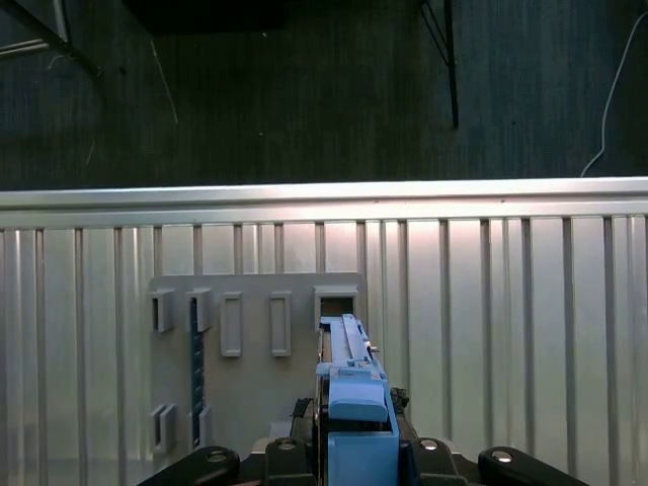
At what distance from the camera does the slotted holder near column 254, row 345 appear in cm? Format: JSON
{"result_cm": 37.5}
At what distance from the camera does point column 520, row 35 appear in cm? Format: JSON
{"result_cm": 119.6}
At what distance from the camera does point column 397, row 240 appear in cm? Format: JSON
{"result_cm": 38.5}
At what distance from the camera does point column 492, row 203 appear in cm? Format: JSON
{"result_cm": 38.3}
At what distance from the camera does point column 518, row 23 appear in cm? Format: JSON
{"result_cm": 119.6}
At what distance from the camera does point column 73, row 396 appear in cm? Format: JSON
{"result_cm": 38.9}
Does point column 138, row 316 sit beyond the 90 centimetres mark from the camera? Format: JSON
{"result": false}
